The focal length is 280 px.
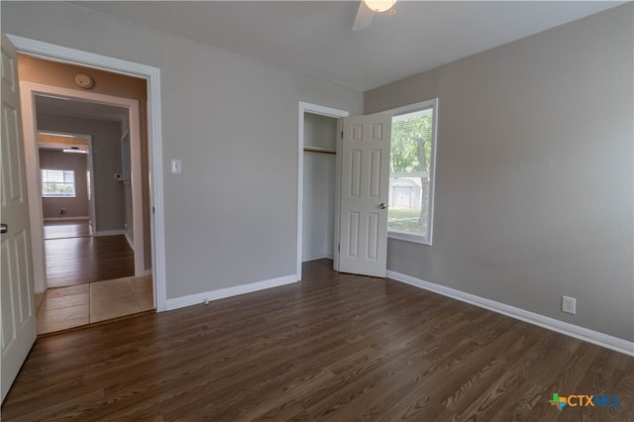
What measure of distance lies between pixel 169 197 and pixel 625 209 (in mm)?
3623

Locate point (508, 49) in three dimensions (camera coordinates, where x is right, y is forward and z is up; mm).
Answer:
(1742, 2574, 1472)

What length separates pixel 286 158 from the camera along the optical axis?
331cm

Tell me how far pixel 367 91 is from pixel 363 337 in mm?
3171

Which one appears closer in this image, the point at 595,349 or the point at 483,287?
the point at 595,349

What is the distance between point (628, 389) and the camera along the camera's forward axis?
1682mm

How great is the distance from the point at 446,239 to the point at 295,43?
8.30 feet

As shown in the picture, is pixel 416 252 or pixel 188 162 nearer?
pixel 188 162

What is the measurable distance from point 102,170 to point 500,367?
24.2 feet

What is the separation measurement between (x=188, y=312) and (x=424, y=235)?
2.68 metres

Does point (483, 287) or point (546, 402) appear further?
point (483, 287)

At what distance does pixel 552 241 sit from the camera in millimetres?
2396

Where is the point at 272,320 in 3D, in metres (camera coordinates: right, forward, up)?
(-0.39, 2.50, -0.97)

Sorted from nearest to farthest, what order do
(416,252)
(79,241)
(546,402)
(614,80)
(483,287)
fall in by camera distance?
(546,402)
(614,80)
(483,287)
(416,252)
(79,241)

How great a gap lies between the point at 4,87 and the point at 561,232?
13.1 feet

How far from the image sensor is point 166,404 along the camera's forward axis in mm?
1519

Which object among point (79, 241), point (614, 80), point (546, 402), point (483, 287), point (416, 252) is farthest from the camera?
point (79, 241)

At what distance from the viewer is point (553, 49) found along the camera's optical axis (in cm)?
233

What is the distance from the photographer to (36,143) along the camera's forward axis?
298cm

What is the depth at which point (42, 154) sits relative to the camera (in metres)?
8.73

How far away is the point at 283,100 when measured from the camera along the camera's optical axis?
323cm

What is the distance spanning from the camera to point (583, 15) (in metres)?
2.15

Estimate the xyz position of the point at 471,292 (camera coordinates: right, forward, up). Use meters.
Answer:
(1.59, 2.93, -0.85)
